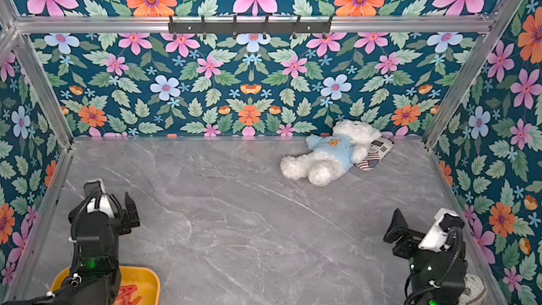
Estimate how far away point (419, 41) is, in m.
1.003
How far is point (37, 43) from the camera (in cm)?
100.5
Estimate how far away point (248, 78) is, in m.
1.101
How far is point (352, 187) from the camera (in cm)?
110.2
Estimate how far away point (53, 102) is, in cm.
113.6
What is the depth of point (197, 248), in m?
0.986
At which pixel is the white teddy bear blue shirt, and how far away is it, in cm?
(326, 158), 108.4 cm
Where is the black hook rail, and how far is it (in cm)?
(178, 26), 93.4 cm
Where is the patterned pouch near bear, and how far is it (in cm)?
(379, 147), 115.9 cm
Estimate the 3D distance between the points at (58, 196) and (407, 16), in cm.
105.4
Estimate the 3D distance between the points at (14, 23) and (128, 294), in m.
0.716
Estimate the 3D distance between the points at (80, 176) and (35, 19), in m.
0.433
